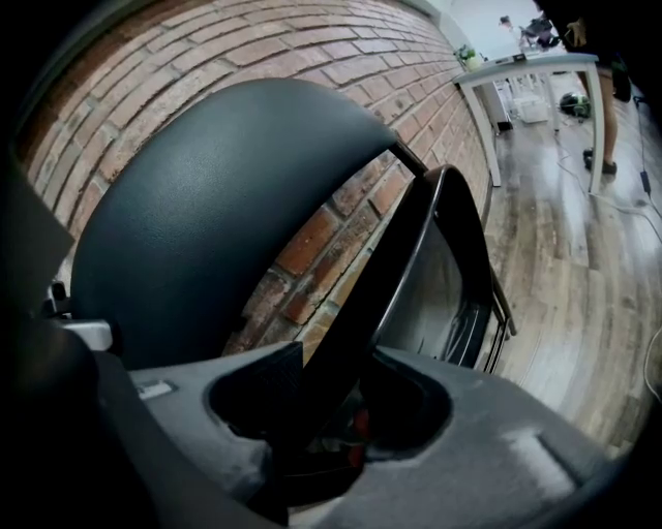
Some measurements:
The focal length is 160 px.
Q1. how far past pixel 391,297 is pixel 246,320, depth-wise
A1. 0.115 m.

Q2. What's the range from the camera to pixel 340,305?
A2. 0.281 m.

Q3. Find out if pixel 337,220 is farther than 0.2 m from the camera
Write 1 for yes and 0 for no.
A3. 1

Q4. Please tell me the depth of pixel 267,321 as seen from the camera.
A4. 0.219 m.

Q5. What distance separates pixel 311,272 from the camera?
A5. 0.238 m.

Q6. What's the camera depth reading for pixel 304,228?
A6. 0.218 m.

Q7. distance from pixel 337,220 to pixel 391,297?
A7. 0.182 m.

